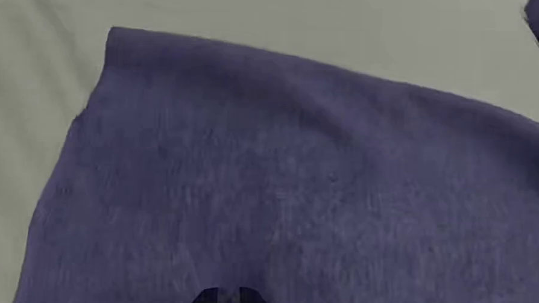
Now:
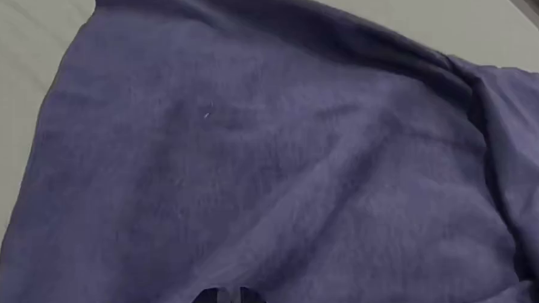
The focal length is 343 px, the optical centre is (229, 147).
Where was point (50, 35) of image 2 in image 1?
[16, 123]
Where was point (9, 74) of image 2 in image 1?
out of view
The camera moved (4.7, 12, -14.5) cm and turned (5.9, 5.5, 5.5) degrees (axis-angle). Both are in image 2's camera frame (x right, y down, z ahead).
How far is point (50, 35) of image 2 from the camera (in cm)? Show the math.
Match in image 1: (16, 123)
Lens distortion: too large to triangulate
Estimated depth ≈ 28.6 cm
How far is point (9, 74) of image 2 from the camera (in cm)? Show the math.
Match in image 1: out of view, so can't triangulate
Estimated depth ≈ 25.1 cm
